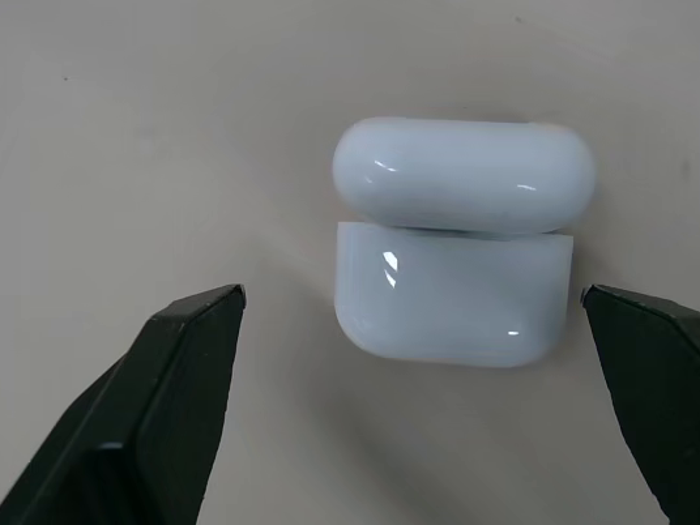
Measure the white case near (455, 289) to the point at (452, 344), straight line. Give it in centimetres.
About 1.1 centimetres
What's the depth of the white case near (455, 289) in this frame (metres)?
About 0.099 metres
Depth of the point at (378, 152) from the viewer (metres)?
About 0.092 metres
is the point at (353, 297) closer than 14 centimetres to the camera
Yes
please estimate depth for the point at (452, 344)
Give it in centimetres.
About 10.0 centimetres
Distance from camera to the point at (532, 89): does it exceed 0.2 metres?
No
